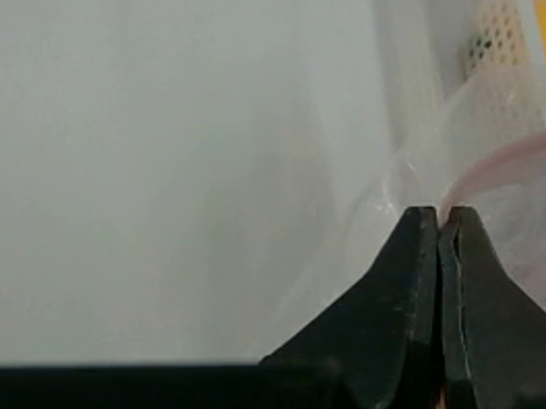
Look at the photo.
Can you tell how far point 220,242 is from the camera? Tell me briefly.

Roughly 43.3 cm from the viewpoint.

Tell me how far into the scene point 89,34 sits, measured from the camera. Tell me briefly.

44.4 cm, roughly.

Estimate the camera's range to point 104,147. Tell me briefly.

Roughly 42.4 cm.

